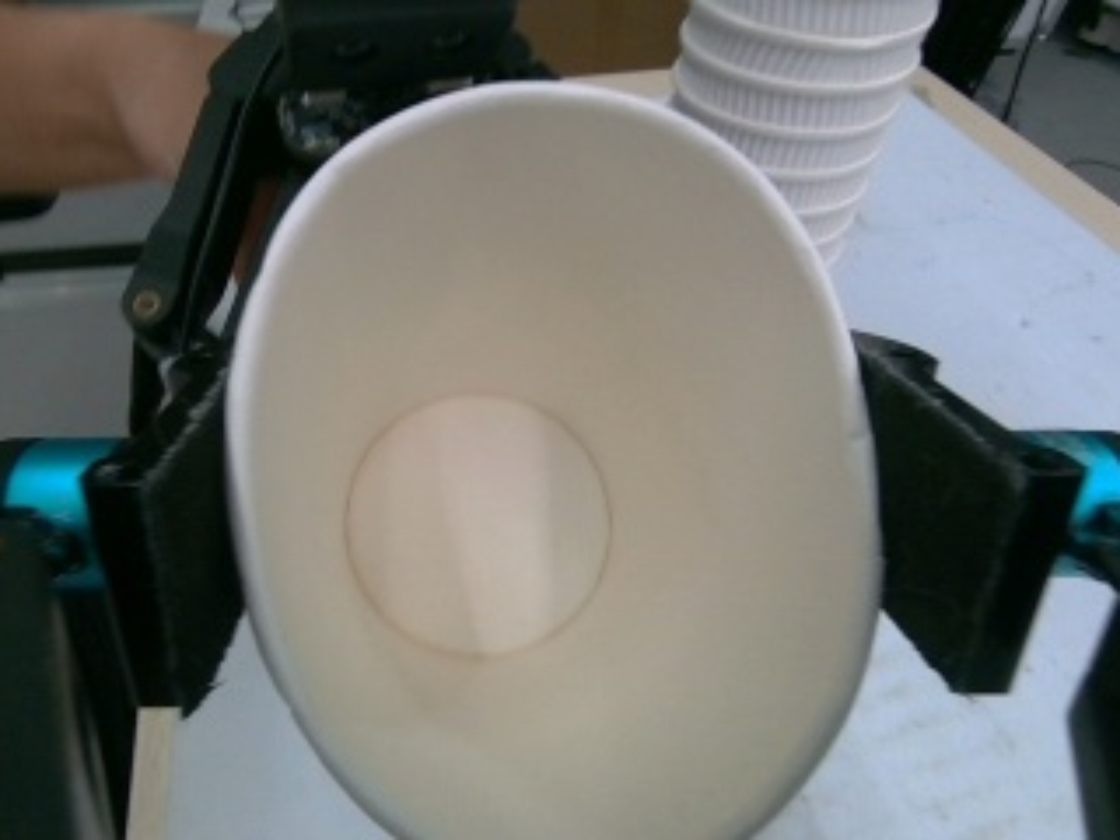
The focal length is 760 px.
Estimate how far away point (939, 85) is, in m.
0.618
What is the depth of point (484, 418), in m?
0.143
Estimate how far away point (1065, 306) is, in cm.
39.4
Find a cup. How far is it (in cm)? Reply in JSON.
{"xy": [495, 526], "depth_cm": 13.6}
